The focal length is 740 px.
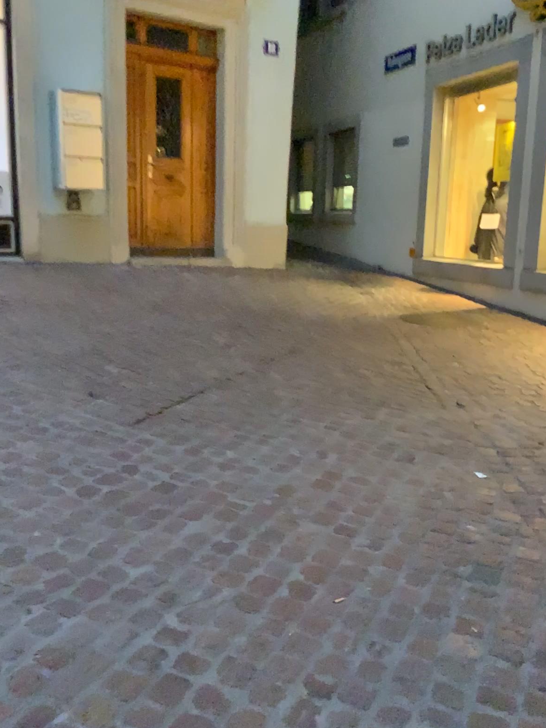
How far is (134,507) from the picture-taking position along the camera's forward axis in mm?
2659

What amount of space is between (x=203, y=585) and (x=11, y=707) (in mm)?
682

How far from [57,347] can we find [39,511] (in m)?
2.08

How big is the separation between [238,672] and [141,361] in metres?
2.74

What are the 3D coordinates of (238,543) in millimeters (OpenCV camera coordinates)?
(-115, 604, 2505)

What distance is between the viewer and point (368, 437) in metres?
3.57

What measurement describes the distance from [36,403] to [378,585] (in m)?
1.98

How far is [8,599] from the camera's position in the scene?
6.75 feet

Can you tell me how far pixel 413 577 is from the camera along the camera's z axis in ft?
7.81

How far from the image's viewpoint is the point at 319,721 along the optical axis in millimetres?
1742

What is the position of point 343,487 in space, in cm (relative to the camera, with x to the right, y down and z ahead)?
(29, 50, 302)

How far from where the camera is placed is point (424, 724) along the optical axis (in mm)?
1755

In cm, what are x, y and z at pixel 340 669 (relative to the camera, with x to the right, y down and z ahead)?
(17, 79, 192)

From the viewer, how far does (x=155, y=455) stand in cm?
312

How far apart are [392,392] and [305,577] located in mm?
2134

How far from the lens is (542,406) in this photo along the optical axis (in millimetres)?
4225

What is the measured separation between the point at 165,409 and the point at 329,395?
981mm

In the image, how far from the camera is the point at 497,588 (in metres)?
2.36
